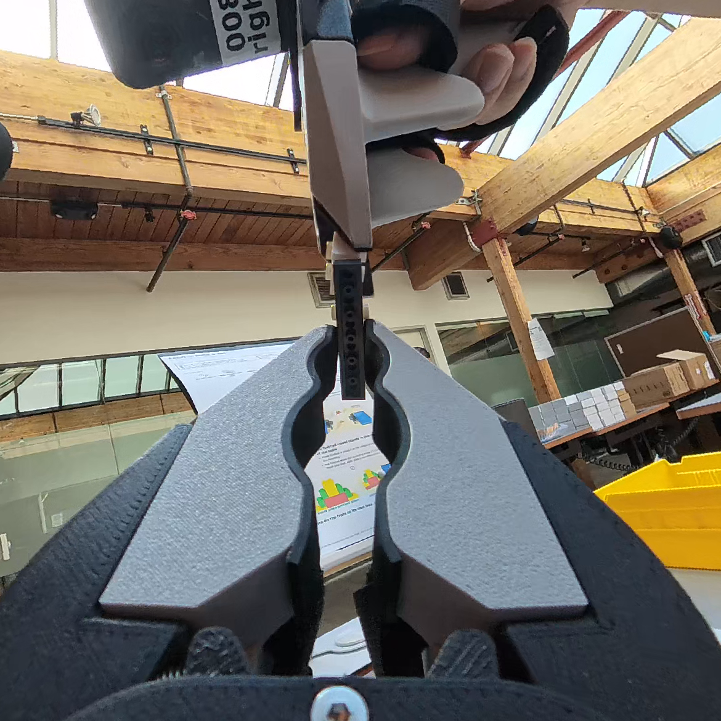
[request] please estimate depth for the spot at pixel (x=353, y=505)
Measure in feet.
[reply] ~2.3ft
[request] please estimate depth for the spot at pixel (x=622, y=123)
Measure in feet.
[reply] ~14.1ft
[request] please estimate depth for the spot at pixel (x=27, y=314)
Measure in feet.
[reply] ~12.7ft
[request] please estimate depth for the spot at pixel (x=375, y=69)
Measure in feet.
[reply] ~0.6ft
[request] please estimate depth for the spot at pixel (x=635, y=439)
Measure in feet.
[reply] ~12.9ft
[request] please estimate depth for the spot at pixel (x=572, y=425)
Measure in feet.
[reply] ~11.4ft
[request] For the log: distance between the spot at pixel (x=572, y=425) and the spot at pixel (x=635, y=439) (feet)?
[reply] ~2.7ft
[request] Is distance camera to the spot at pixel (x=72, y=717) smaller than 0.3ft? True or false?
[reply] true
